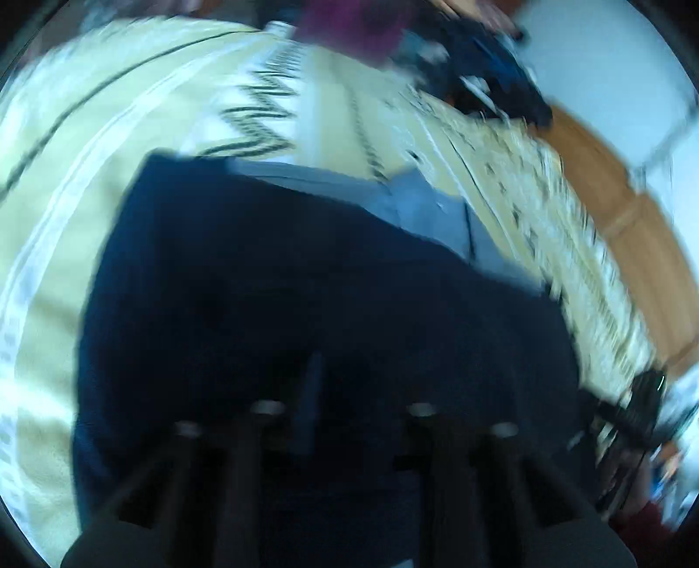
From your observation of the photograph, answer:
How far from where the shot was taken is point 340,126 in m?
0.294

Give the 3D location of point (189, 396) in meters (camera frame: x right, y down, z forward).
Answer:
(-0.063, 0.042, 0.088)

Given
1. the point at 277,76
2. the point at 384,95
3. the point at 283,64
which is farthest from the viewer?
the point at 384,95

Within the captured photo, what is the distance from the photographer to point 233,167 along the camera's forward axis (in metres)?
0.168

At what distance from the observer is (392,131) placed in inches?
14.41

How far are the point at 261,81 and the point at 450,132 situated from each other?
18.82 inches

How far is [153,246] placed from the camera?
11.1 centimetres

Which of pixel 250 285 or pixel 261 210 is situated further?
pixel 261 210

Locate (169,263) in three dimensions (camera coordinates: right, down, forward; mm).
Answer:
(-89, -14, 113)

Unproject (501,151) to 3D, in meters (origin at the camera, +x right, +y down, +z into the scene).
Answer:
(0.542, -0.491, 0.747)

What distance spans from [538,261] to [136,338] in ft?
1.737

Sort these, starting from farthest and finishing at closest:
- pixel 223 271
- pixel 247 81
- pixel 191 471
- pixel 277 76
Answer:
pixel 277 76, pixel 247 81, pixel 223 271, pixel 191 471

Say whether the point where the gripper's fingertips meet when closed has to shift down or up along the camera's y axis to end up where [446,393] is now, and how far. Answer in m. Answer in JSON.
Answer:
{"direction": "down", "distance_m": 0.023}

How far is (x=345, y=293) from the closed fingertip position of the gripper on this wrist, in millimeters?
37

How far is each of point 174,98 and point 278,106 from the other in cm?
12.7

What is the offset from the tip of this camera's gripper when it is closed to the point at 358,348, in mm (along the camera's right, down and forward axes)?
(5, -7, 0)

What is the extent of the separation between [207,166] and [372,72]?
93.3cm

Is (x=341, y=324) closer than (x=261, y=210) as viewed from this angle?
Yes

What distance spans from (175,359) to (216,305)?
3.3cm

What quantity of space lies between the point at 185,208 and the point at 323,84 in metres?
0.402

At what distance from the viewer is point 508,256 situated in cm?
33.8

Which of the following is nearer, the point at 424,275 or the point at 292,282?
the point at 292,282

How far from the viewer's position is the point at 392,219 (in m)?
0.214

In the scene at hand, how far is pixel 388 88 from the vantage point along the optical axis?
0.643 meters

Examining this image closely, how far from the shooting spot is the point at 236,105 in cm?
22.4

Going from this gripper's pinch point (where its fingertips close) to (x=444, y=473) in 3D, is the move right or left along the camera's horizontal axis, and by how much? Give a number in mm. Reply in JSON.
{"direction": "right", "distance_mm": 23}

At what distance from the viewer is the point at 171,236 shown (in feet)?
0.391
